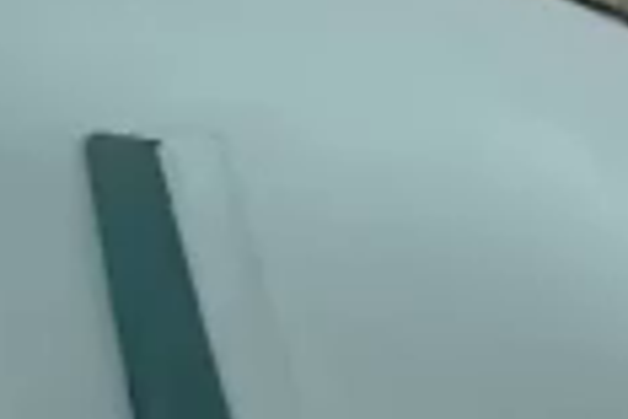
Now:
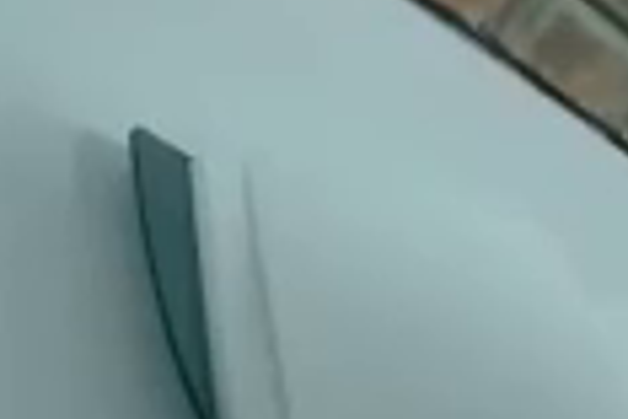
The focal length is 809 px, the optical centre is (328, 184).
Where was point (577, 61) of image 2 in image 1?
out of view
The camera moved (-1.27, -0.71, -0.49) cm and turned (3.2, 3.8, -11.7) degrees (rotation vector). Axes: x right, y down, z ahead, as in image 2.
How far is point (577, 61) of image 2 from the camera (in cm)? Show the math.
In image 1: out of view, so can't triangulate
Depth by eye ≈ 49.2 cm
